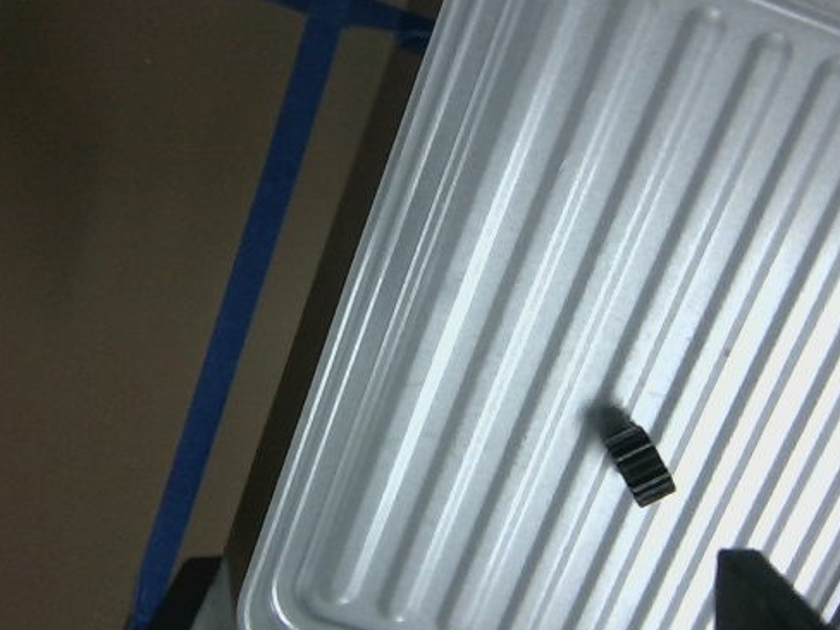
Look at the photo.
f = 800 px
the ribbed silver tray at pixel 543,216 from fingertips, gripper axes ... right: 2.7 centimeters, up: 6.9 centimeters and forward: 7.7 centimeters
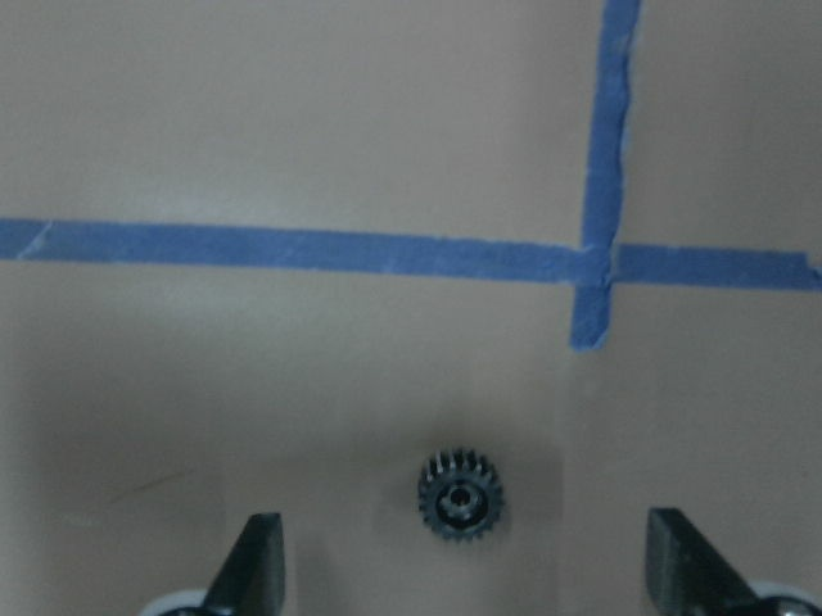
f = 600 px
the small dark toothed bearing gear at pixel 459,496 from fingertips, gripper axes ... left: 0.1 centimeters, up: 1.0 centimeters and back: 0.4 centimeters
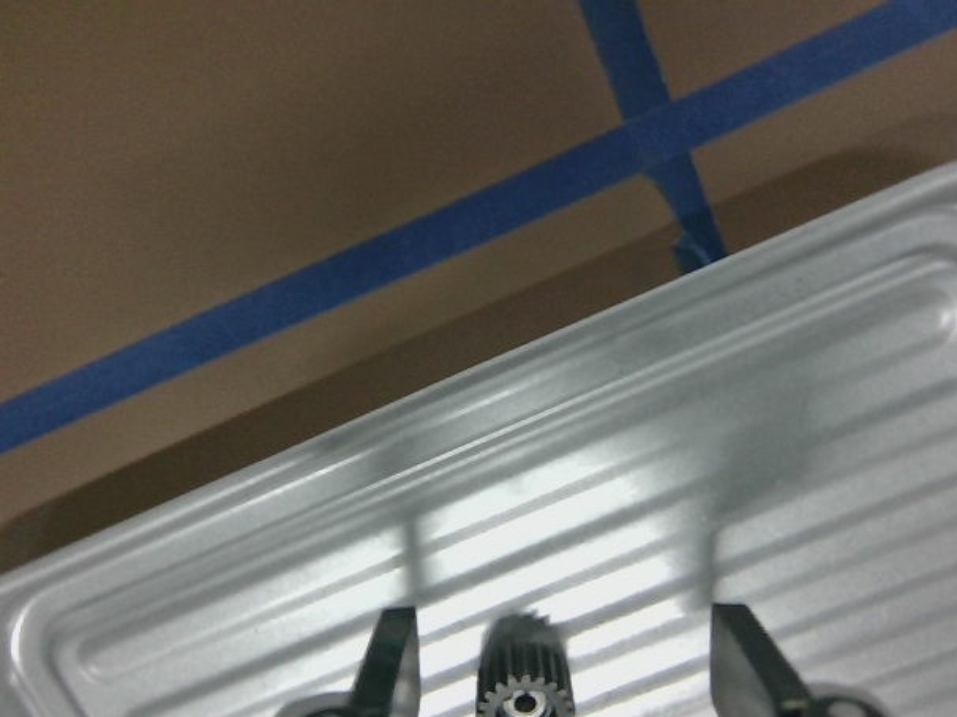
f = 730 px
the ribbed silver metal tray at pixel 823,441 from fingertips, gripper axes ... right: 5.6 centimeters, up: 4.4 centimeters and forward: 0.3 centimeters
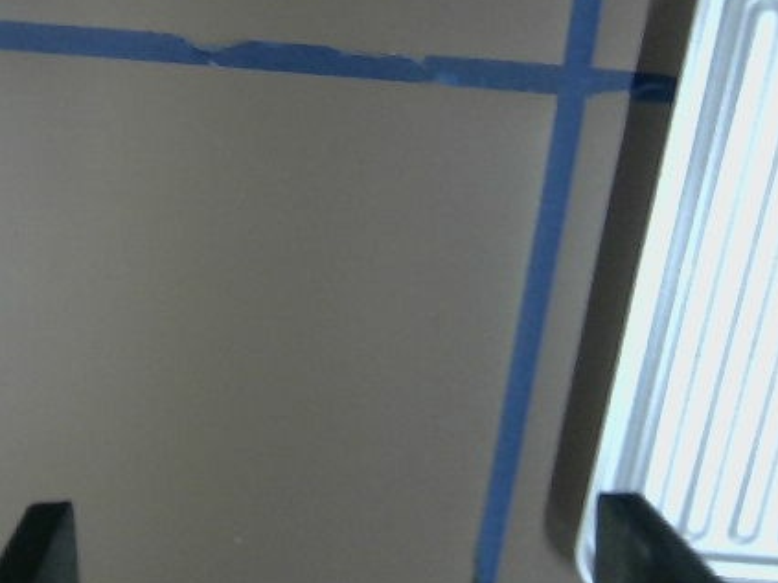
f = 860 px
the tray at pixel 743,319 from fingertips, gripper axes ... right: 16.1 centimeters, up: 0.1 centimeters and forward: 15.2 centimeters
